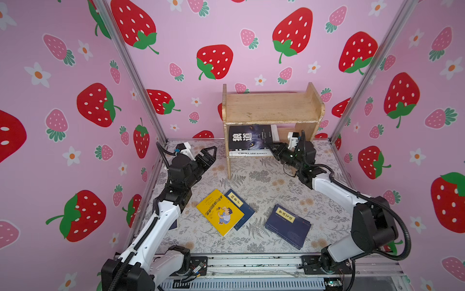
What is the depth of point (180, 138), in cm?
129.3
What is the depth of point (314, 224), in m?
0.870
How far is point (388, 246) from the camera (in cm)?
81.4
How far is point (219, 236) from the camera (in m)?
0.834
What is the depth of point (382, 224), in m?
0.457
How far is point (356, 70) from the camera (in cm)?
92.1
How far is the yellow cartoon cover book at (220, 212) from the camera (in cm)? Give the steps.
True size: about 20.7 cm
Edge pixels: (206, 197), (234, 226)
Size in pixels = sqrt((234 - 206)^2 + (226 - 197)^2) = 40 px
Focal length: about 180 px
Depth = focal length * true size / size in pixels = 180 * 20.7 / 40 = 93.2 cm
